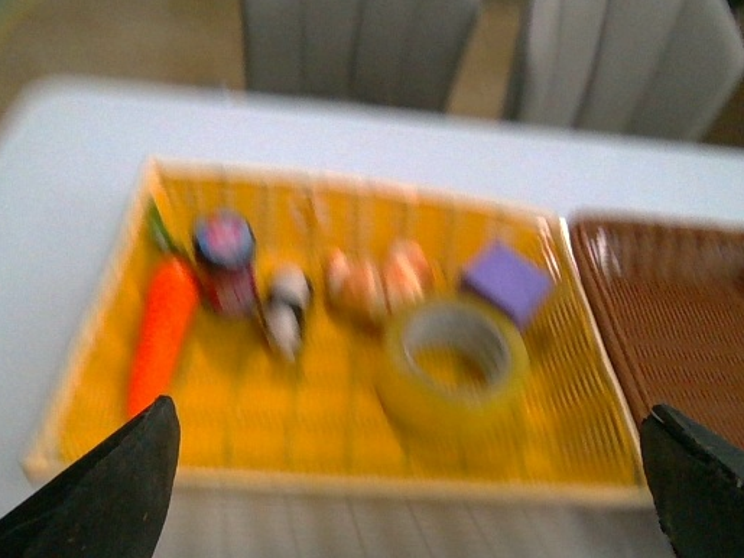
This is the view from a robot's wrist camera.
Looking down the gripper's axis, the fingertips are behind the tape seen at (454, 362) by 311 millimetres.
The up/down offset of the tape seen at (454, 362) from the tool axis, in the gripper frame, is 214 millimetres down.
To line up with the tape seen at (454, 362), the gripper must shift right.
